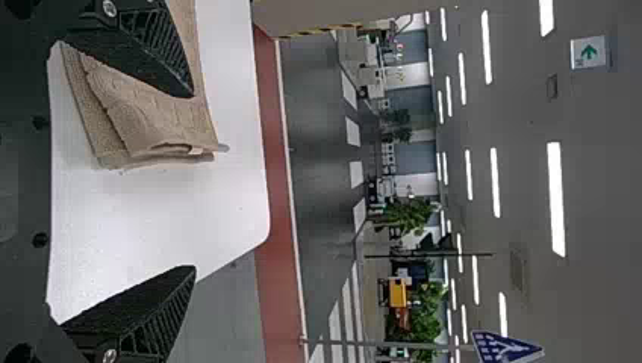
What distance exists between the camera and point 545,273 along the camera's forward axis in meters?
4.107

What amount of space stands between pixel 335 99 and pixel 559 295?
436.5 centimetres

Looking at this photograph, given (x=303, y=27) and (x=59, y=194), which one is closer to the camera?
(x=59, y=194)

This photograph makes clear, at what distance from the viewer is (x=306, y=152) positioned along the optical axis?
3.960 meters

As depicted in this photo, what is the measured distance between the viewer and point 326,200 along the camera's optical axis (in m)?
4.707

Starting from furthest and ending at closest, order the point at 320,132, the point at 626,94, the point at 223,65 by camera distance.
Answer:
the point at 320,132 > the point at 626,94 > the point at 223,65

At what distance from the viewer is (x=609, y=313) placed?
9.285ft

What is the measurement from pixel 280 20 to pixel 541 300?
4.584 meters

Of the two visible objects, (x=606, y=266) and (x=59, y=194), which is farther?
(x=606, y=266)

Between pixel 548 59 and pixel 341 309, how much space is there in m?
4.205

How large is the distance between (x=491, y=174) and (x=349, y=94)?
3.432 meters

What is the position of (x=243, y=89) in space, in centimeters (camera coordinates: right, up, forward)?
(-14.0, 15.2, 55.4)

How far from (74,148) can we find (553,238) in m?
4.496

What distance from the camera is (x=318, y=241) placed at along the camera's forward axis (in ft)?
13.592

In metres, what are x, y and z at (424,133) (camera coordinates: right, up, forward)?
(3.133, 1.473, 10.426)

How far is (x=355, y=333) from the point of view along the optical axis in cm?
566.9

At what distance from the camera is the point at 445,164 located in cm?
981.3

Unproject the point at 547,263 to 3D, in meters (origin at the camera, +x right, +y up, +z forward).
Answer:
(2.732, -1.035, 4.020)

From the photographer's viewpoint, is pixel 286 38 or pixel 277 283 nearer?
pixel 277 283

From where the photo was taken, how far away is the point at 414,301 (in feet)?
35.449

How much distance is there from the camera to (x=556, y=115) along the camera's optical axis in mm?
3506

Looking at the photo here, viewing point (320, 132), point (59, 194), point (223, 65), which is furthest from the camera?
point (320, 132)

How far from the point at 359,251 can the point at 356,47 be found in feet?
13.932
